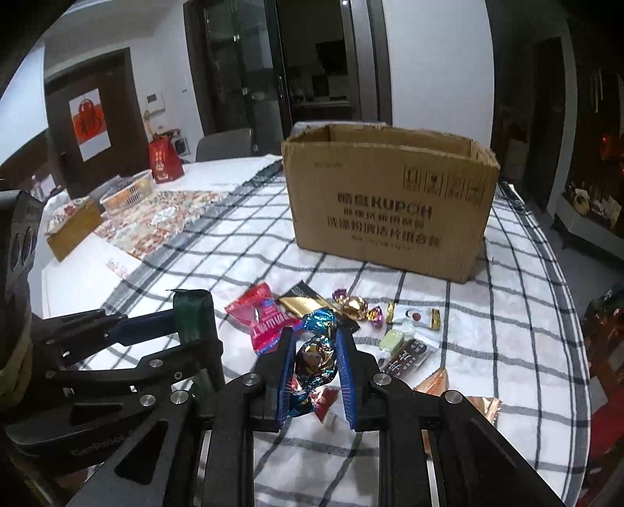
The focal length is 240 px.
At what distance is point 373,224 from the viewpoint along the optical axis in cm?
25.9

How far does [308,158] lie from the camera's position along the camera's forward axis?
23.7cm

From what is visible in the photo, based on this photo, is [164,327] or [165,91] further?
[165,91]

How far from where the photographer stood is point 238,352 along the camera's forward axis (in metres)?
0.224

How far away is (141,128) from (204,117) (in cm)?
72.3

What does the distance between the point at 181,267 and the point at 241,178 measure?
39.3cm

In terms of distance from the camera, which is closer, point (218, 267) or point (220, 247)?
point (218, 267)

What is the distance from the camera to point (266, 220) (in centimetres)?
41.5

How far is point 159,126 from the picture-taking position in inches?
66.75

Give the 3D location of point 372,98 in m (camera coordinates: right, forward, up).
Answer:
(0.352, 1.188, 1.054)

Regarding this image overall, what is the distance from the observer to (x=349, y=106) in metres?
2.751

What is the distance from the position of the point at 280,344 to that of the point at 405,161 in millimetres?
189

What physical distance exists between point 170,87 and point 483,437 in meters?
2.649

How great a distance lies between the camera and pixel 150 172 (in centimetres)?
73.0

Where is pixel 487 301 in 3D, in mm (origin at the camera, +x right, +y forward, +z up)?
(204, 231, -39)

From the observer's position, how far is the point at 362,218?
26.0 cm

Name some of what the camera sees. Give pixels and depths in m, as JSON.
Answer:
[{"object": "cardboard box", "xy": [390, 206], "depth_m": 0.235}, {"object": "bench", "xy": [506, 351], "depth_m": 0.179}, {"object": "loose sweets", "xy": [350, 308], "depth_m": 0.238}, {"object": "blue foil candy", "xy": [316, 351], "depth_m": 0.111}]

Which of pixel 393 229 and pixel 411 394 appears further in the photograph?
pixel 393 229
